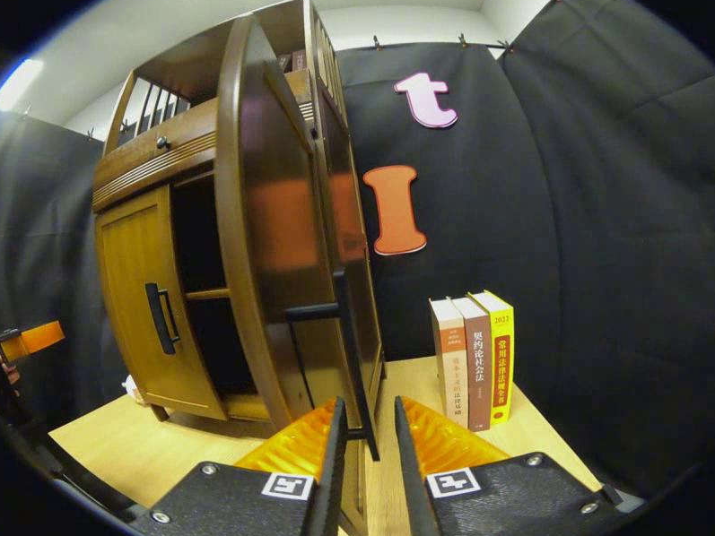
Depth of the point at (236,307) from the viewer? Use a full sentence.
The estimated depth of the point at (236,307) from the camera is 4.2 inches.

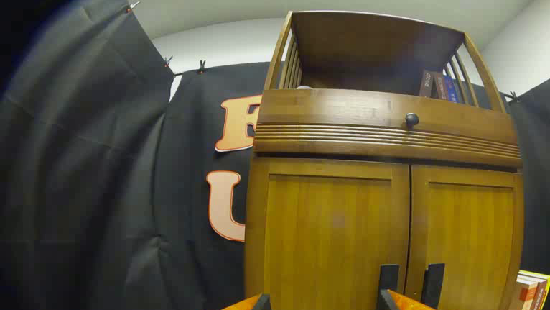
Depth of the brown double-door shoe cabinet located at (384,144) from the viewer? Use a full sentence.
The estimated depth of the brown double-door shoe cabinet located at (384,144) from the camera is 14.4 inches.

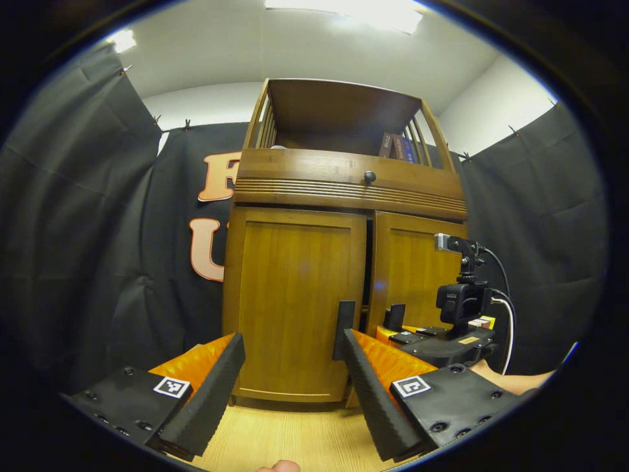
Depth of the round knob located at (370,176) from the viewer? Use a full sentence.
The estimated depth of the round knob located at (370,176) from the camera is 16.7 inches.

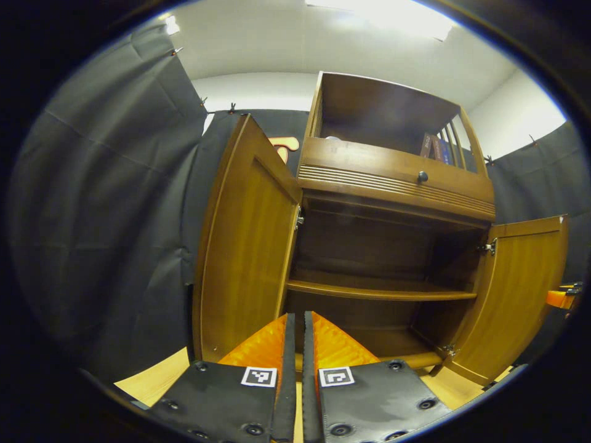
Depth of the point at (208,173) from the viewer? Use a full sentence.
The estimated depth of the point at (208,173) from the camera is 40.2 inches.

